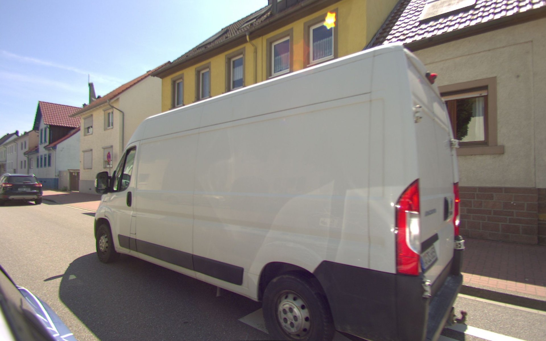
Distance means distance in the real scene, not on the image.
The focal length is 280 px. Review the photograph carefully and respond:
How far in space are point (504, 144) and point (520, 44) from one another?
0.54 metres

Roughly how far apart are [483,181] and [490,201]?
108 mm

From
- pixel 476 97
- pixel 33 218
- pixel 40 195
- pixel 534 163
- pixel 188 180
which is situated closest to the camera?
pixel 534 163

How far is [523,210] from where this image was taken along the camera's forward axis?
146 cm

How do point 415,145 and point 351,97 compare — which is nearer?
point 415,145

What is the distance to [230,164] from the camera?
288 cm

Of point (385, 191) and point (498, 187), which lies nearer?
point (498, 187)

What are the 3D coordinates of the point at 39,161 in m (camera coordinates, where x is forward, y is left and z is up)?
(34.09, 27.55, 0.92)

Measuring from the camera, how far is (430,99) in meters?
1.75

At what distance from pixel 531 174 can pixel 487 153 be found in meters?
0.21

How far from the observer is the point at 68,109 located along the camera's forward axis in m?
34.6

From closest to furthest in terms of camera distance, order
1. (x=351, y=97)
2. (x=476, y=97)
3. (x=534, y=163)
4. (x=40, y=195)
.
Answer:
(x=534, y=163) → (x=476, y=97) → (x=351, y=97) → (x=40, y=195)

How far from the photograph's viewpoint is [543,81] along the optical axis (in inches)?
56.5

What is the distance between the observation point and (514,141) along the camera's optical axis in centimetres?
147

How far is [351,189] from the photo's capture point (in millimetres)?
2000

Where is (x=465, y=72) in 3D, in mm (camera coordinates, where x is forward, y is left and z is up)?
(1648, -1146, 551)

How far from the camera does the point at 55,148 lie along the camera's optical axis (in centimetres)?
2939

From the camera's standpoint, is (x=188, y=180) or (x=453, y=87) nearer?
(x=453, y=87)

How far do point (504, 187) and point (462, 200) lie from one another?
0.20 meters

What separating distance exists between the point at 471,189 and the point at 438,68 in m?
0.74

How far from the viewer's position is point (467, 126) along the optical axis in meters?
1.61

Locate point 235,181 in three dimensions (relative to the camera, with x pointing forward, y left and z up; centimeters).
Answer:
(275, 32, -11)

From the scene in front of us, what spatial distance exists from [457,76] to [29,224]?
11.5 meters
